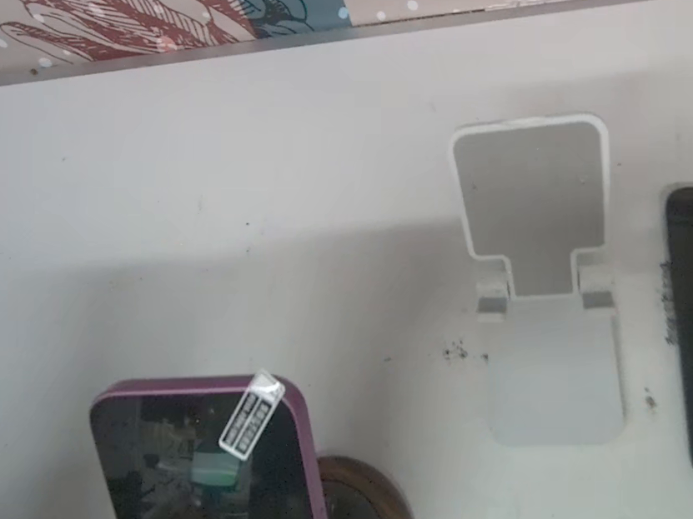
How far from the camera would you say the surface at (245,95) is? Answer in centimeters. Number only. 45.3
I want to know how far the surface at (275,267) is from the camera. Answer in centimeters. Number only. 37.5
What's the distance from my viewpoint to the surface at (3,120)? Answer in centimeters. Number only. 53.3
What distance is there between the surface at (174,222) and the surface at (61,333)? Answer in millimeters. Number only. 90
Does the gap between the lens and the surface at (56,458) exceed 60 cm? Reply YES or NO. NO
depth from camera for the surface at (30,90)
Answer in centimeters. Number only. 54.2
